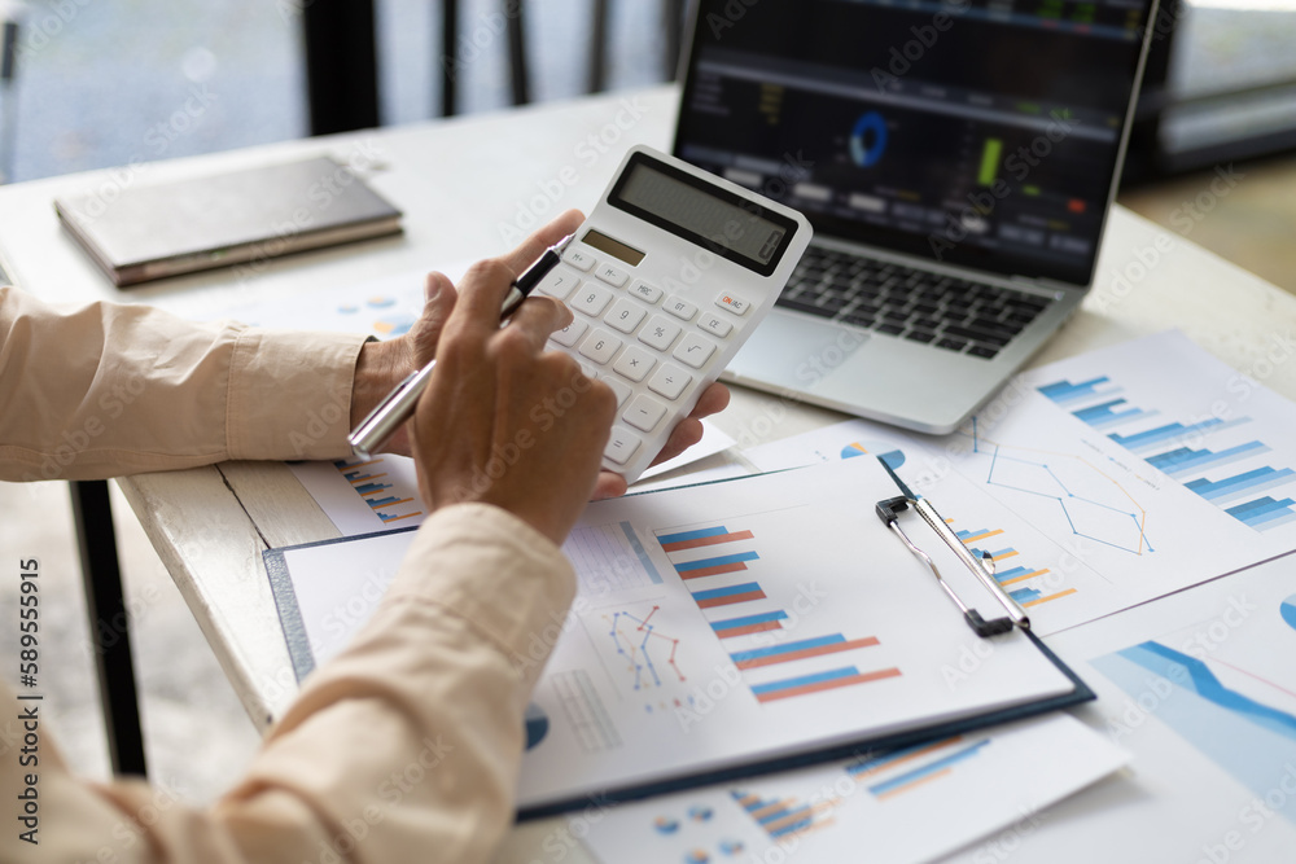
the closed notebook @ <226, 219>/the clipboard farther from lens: the closed notebook
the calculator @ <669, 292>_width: 9.2cm
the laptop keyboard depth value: 84.6cm
